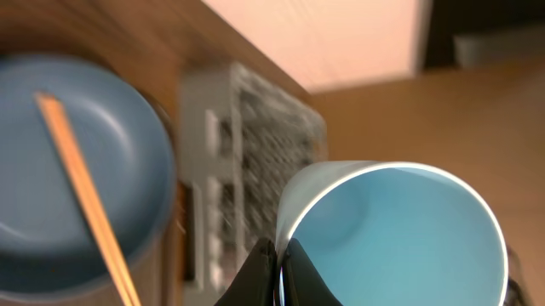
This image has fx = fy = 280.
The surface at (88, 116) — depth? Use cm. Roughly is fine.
The camera is 29 cm from the surface at (88, 116).
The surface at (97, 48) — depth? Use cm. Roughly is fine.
The camera is 31 cm from the surface at (97, 48).
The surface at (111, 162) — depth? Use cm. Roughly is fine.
The camera is 31 cm from the surface at (111, 162).
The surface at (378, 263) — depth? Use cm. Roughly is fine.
The camera is 13 cm from the surface at (378, 263).
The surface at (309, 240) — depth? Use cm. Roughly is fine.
The camera is 16 cm from the surface at (309, 240).
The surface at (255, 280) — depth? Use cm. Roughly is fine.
The camera is 6 cm from the surface at (255, 280).
